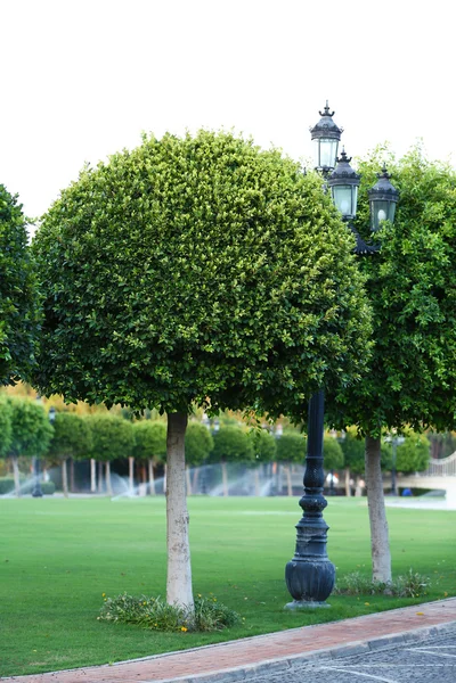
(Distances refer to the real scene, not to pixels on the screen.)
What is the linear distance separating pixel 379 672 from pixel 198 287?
4.78 m

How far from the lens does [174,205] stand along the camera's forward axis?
44.4 ft

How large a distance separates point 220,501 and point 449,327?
5015 centimetres

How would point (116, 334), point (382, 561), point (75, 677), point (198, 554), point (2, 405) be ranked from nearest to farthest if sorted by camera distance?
1. point (75, 677)
2. point (116, 334)
3. point (382, 561)
4. point (198, 554)
5. point (2, 405)

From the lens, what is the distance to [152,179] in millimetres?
13688

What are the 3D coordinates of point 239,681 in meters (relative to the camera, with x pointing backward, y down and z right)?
(-11.03, 3.34, 0.12)

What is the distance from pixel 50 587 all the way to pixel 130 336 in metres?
7.10

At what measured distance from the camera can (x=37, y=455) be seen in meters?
72.9

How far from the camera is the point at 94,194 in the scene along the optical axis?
13.9 m

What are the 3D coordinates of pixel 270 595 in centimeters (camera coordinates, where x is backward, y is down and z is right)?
(-1830, 415, 70)

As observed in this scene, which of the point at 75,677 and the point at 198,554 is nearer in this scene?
the point at 75,677

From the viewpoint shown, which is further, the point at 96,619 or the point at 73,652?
the point at 96,619

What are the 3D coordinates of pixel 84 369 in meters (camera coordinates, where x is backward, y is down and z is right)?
(-13.80, 0.34, -1.76)

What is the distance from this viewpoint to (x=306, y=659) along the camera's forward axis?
1205 cm

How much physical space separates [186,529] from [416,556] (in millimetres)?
14277

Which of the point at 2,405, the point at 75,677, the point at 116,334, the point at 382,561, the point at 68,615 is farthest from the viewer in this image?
the point at 2,405

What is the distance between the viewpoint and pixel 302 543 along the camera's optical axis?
16.2 metres

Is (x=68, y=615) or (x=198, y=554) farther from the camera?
(x=198, y=554)

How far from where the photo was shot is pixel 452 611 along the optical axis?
1590cm

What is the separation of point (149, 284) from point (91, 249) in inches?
35.4

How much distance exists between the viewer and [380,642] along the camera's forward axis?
43.3ft

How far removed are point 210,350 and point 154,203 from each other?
6.22 feet

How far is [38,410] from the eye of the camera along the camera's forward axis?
72375 millimetres
